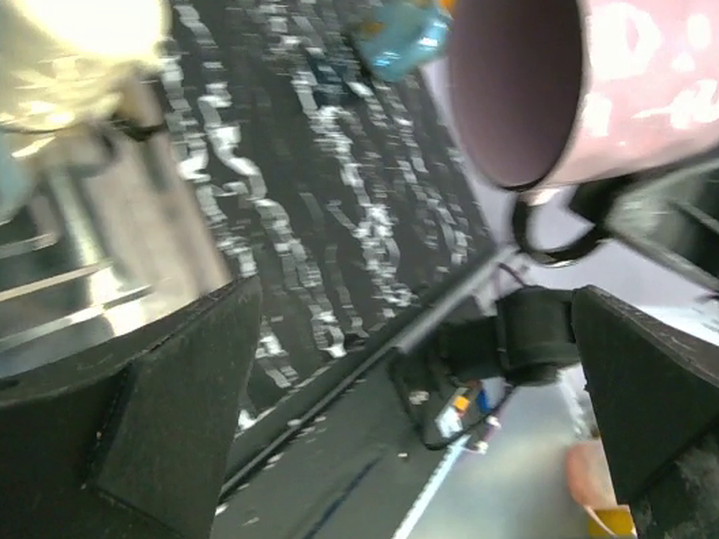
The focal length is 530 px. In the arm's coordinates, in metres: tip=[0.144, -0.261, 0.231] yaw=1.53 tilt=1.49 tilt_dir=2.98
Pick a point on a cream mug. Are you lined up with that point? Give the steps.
Cream mug: pixel (79, 12)
Where the gripper would land if it went straight down: (56, 406)
Error right in the picture ≈ -0.080 m, ignoring height (the point only appears right of the landing spot because of the viewpoint)
Error up in the picture ≈ 0.151 m
Picture right, in the arm's axes = (cos(yaw), sin(yaw)) = (cos(1.53), sin(1.53)) = (0.041, 0.999)
Picture up, in the arm's axes = (-sin(yaw), cos(yaw)) = (-0.999, 0.041)
Move = error right × picture right + error up × picture up = -0.080 × (0.041, 0.999) + 0.151 × (-0.999, 0.041) = (-0.154, -0.074) m
New position = tip + move = (0.144, -0.261) + (-0.154, -0.074) = (-0.010, -0.335) m
Length of the move = √((-0.154)² + (-0.074)²) = 0.171 m
Lined up (within 0.02 m)? 0.171 ≥ 0.02, so no
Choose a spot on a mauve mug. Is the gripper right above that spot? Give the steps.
Mauve mug: pixel (609, 53)
Where the gripper would land if it went straight down: (56, 406)
Error right in the picture ≈ 0.003 m
Error up in the picture ≈ 0.058 m
Picture right, in the arm's axes = (cos(yaw), sin(yaw)) = (cos(1.53), sin(1.53)) = (0.041, 0.999)
Picture up, in the arm's axes = (-sin(yaw), cos(yaw)) = (-0.999, 0.041)
Move = error right × picture right + error up × picture up = 0.003 × (0.041, 0.999) + 0.058 × (-0.999, 0.041) = (-0.058, 0.005) m
New position = tip + move = (0.144, -0.261) + (-0.058, 0.005) = (0.086, -0.256) m
Length of the move = √((-0.058)² + 0.005²) = 0.058 m
Lined up (within 0.02 m)? 0.058 ≥ 0.02, so no
